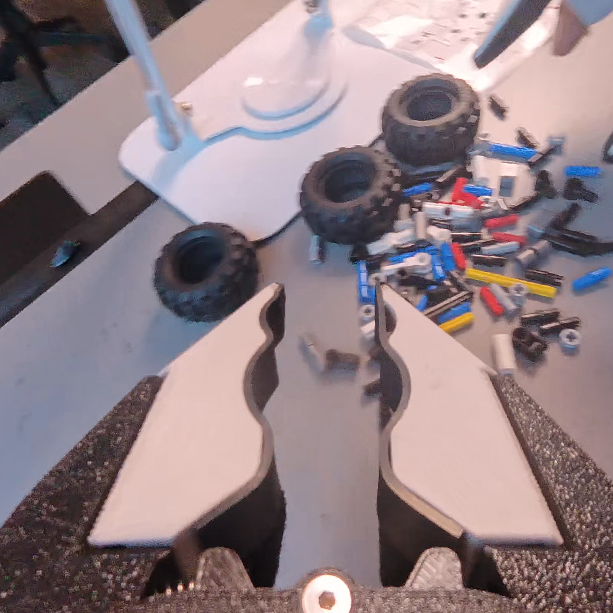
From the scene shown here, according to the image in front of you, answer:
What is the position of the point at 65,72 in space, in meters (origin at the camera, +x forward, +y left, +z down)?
(2.032, 1.052, -1.019)

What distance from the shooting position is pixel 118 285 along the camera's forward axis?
0.871 feet

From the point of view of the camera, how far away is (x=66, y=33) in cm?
191.7

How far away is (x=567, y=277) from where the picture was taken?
0.186m

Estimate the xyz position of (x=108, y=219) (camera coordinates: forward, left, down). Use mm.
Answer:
(301, 132, -57)

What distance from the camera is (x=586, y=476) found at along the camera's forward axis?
67 millimetres

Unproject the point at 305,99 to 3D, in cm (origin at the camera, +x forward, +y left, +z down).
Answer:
(28.7, -0.1, -13.4)

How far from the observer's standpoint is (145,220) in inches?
11.36

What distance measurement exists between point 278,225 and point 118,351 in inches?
4.46

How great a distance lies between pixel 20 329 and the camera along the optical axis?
269 mm

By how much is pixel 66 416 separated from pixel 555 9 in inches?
15.10

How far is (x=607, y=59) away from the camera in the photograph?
245mm

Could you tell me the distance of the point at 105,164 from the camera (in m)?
0.334

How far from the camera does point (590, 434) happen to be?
151 mm

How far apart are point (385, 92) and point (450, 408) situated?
0.832 feet
